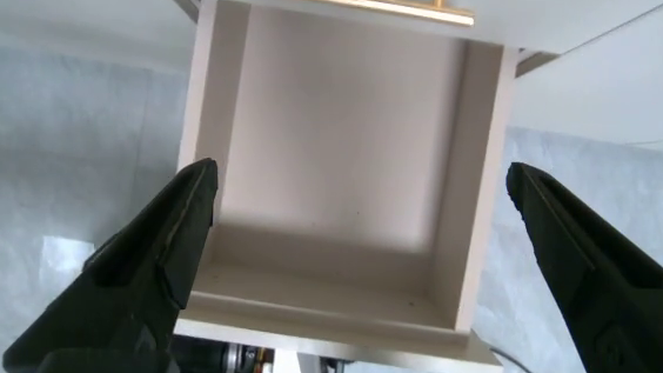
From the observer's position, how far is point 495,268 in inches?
36.99

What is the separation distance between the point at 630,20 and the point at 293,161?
16.61 inches

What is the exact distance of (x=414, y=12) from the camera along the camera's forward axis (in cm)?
28.2

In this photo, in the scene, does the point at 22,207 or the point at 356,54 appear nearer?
the point at 356,54

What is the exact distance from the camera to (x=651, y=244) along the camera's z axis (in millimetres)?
941

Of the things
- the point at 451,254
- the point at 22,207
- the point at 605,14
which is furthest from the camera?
the point at 22,207

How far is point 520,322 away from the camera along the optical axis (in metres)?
0.946

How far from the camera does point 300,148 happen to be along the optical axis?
0.582 metres

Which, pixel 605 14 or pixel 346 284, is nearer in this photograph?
pixel 605 14

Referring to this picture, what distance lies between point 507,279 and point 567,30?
29.93 inches

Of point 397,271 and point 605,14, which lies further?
point 397,271

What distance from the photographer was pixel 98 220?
0.926m

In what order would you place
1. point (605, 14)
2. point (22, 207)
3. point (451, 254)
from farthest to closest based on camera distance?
point (22, 207) → point (451, 254) → point (605, 14)

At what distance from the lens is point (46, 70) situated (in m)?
0.904

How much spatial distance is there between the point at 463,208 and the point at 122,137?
79.2 cm

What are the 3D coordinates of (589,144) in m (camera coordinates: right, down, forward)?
(0.622, -0.102, 0.915)

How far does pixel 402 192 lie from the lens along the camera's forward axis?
587 mm

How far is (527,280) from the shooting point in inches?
37.14

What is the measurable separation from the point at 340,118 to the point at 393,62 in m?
0.111

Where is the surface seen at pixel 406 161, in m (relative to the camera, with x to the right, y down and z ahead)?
(0.113, -0.037, 0.582)

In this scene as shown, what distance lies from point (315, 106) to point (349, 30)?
0.390ft

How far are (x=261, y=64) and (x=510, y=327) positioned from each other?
851 mm

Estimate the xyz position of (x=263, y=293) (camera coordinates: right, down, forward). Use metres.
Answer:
(-0.086, 0.136, 0.494)
